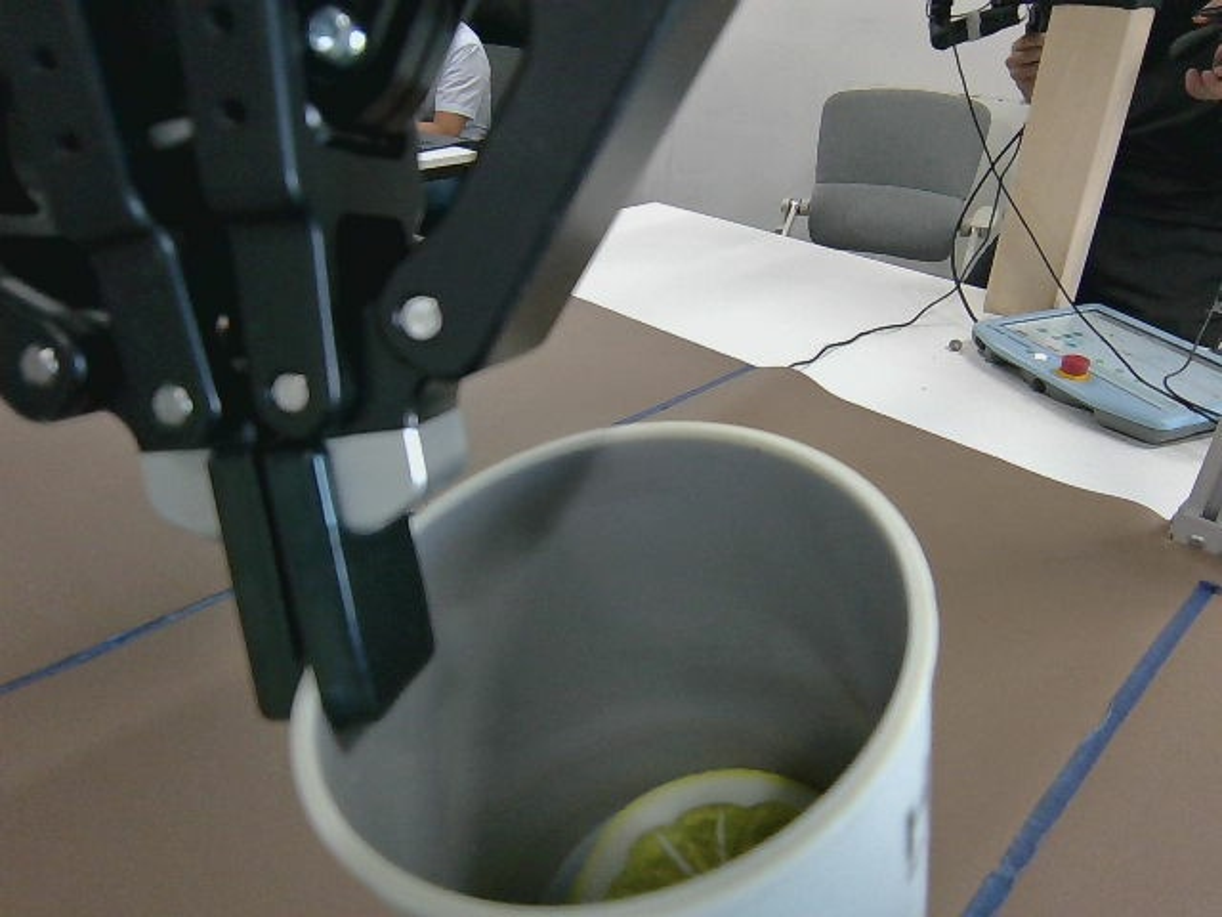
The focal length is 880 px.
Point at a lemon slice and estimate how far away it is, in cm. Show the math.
Position in the image: (690, 826)
Edge pixels: (580, 867), (800, 785)
Apparent span = sqrt((800 - 580)^2 + (867 - 785)^2) = 235 px
Physical span: about 4.6 cm
Distance = focal length * physical span / apparent span = 880 * 4.6 / 235 = 17.2 cm
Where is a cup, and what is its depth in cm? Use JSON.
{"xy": [669, 600], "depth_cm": 17.1}
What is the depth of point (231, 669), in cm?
46.7
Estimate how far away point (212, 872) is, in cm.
36.2
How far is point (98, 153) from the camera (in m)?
0.115
